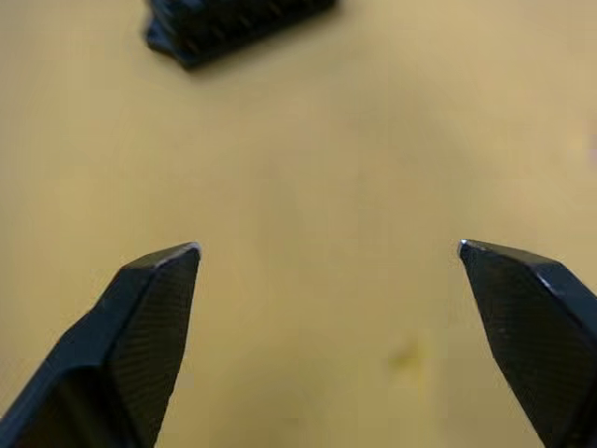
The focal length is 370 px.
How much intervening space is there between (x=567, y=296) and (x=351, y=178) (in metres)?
0.10

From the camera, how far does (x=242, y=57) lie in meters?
0.18

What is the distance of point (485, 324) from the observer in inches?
3.58

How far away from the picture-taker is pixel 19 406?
5.3cm

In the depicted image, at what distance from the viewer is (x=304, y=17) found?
7.51 inches

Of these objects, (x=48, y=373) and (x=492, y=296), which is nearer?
(x=48, y=373)

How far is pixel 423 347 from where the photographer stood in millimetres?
112

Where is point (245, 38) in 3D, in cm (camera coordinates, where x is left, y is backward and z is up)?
(2.7, -18.2, 9.3)

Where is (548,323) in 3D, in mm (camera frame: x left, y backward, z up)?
(-46, -66, -19)

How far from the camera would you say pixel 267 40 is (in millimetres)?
188

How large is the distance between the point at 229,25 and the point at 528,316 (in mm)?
173

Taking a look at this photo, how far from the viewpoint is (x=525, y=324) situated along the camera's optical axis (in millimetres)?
73

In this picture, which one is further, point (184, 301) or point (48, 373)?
point (184, 301)

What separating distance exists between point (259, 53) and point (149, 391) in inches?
6.57

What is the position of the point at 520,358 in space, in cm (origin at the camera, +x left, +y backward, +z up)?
(-4.7, -7.6, -2.9)

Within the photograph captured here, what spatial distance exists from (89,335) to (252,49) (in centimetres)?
16.7

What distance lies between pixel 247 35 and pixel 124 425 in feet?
0.58

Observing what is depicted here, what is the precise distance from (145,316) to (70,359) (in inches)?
0.53

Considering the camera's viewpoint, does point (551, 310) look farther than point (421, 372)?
No

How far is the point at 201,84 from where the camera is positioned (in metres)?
0.18

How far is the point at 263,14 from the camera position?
0.18 metres

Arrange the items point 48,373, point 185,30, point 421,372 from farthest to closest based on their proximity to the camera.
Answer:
point 185,30, point 421,372, point 48,373

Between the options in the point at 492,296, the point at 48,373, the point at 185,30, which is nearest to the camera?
the point at 48,373
